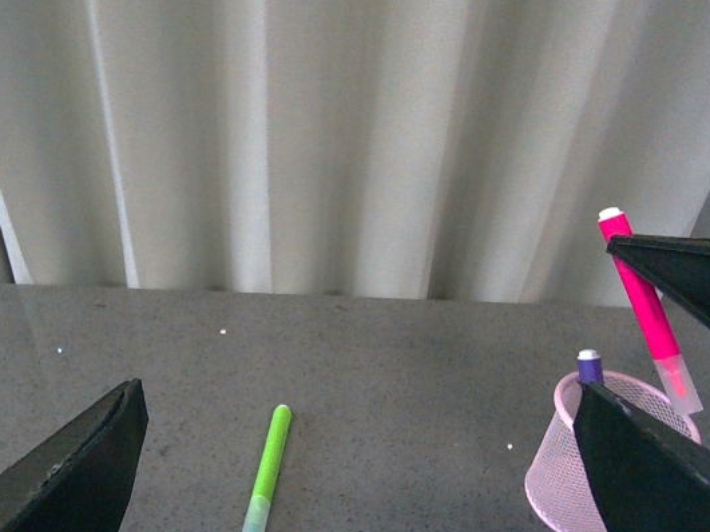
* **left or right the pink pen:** Right.
